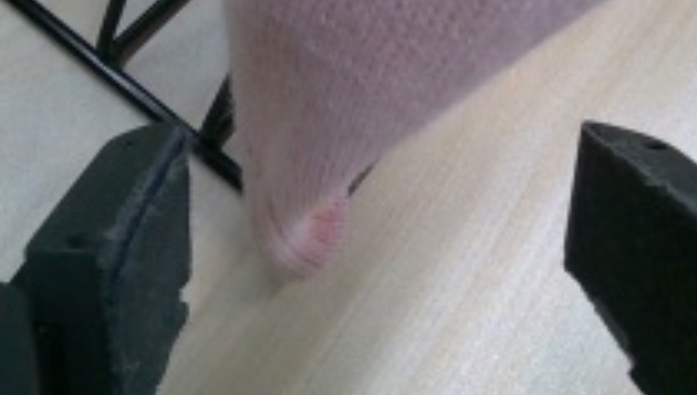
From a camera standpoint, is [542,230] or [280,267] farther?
[542,230]

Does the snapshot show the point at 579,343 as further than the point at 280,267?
Yes

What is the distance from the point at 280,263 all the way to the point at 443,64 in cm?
7.7

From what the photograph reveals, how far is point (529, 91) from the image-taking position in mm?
191

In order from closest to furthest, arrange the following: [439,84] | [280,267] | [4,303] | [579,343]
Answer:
[4,303] → [439,84] → [280,267] → [579,343]

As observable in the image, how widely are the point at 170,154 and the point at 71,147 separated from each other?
81mm

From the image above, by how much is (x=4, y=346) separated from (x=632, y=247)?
70 millimetres

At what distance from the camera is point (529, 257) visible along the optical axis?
0.179 metres

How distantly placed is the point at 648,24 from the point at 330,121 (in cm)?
14.5

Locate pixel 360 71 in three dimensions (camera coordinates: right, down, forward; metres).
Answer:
(0.001, -0.016, 0.088)

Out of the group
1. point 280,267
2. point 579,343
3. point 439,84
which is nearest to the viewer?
point 439,84

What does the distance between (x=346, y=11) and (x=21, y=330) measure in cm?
4.8

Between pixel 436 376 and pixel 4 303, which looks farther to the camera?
pixel 436 376

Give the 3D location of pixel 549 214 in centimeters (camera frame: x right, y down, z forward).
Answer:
(5.0, 0.4, 18.3)

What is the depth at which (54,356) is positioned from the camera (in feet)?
0.233

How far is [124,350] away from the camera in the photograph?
7.4 cm

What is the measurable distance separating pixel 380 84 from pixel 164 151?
2.9cm

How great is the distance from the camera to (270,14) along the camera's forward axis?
87mm

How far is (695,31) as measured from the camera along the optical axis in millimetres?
207

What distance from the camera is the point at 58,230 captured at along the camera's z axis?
0.239 ft

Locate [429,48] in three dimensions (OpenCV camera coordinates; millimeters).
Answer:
(9, -17, 83)

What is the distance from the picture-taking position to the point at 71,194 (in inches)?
3.16

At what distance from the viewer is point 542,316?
17.5 centimetres
